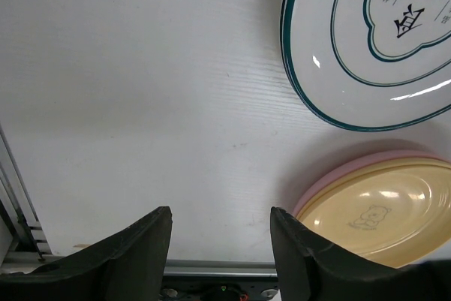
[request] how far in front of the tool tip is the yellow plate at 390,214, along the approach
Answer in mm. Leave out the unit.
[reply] 110
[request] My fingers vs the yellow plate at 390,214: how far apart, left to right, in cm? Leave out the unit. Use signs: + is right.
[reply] 20.2
